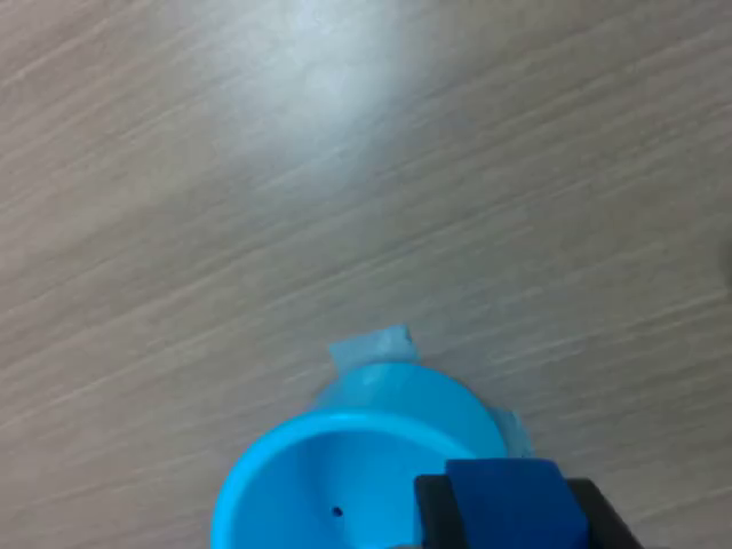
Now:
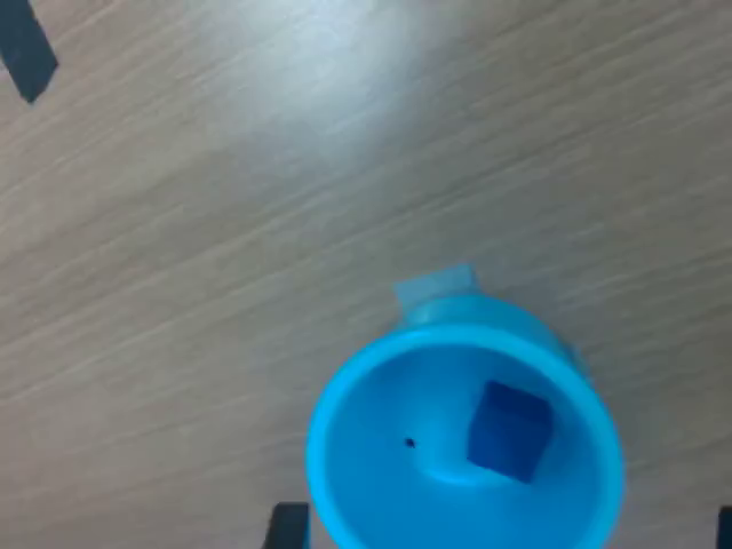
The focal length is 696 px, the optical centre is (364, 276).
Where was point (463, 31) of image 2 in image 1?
[394, 92]
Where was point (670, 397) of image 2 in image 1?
[609, 466]
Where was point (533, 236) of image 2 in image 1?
[468, 299]
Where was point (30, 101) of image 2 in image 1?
out of view
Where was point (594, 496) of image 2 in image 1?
out of view
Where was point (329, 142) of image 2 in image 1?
[262, 200]
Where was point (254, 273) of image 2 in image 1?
[187, 331]
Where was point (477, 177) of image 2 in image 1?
[411, 239]
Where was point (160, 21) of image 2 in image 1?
[90, 75]
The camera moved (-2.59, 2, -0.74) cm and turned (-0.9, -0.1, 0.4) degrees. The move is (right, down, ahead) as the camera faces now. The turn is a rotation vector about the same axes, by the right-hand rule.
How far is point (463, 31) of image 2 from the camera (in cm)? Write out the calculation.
Same point in image 1: (394, 92)
Lens distortion: small
Without the rotation = (394, 92) rotated by (0.9, 0.1, -0.4) degrees = (394, 80)
Shift in x = 394 - 463 = -69 px
Pixels from centre = 394 - 364 = 30 px
Depth = (focal length * move right - pixels from centre * move ahead) / shift = (696 * (-2.59) - 30 * (-0.74)) / (-69) = (-1802.64 - (-22.2)) / (-69) = -1780.44 / (-69) = 25.8 cm
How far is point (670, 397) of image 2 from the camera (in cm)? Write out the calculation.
Same point in image 1: (609, 466)
Lens distortion: small
Without the rotation = (609, 466) rotated by (0.9, 0.1, -0.4) degrees = (611, 453)
Shift in x = 611 - 670 = -59 px
Pixels from centre = 611 - 364 = 247 px
Depth = (focal length * move right - pixels from centre * move ahead) / shift = (696 * (-2.59) - 247 * (-0.74)) / (-59) = (-1802.64 - (-182.78)) / (-59) = -1619.86 / (-59) = 27.5 cm
